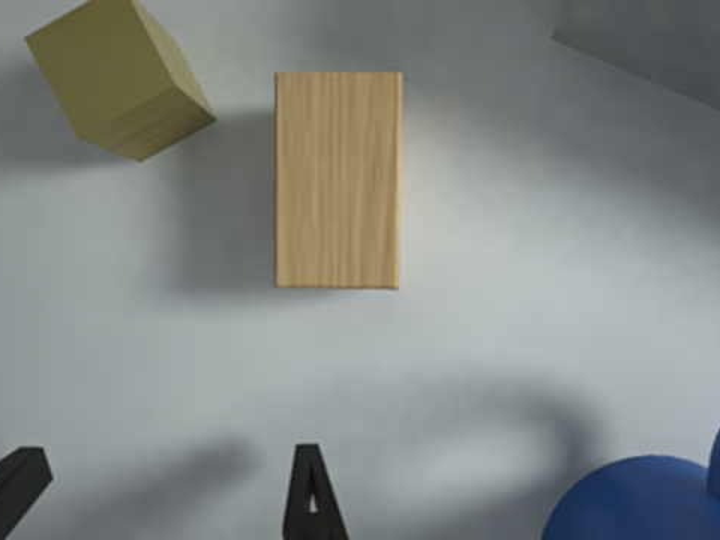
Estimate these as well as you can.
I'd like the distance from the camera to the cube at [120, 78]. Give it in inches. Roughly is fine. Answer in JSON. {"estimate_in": 4}
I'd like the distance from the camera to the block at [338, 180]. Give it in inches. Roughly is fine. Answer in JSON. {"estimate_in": 4}
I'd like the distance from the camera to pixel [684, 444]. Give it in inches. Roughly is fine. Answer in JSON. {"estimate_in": 5}
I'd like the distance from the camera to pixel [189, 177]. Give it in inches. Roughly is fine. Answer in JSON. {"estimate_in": 5}
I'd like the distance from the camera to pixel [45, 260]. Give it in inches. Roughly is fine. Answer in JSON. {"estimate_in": 5}
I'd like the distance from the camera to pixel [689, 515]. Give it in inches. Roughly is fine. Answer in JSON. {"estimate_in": 4}
